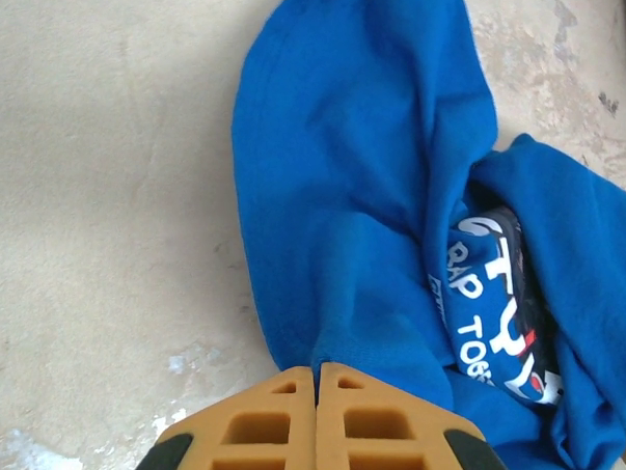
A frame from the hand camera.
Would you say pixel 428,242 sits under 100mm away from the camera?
No.
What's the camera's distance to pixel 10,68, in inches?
Approximately 7in.
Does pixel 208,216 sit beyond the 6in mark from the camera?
Yes.
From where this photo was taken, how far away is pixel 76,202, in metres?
Approximately 0.19m.
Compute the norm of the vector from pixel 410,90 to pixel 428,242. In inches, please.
Approximately 4in.
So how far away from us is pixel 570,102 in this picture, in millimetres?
Approximately 360mm.
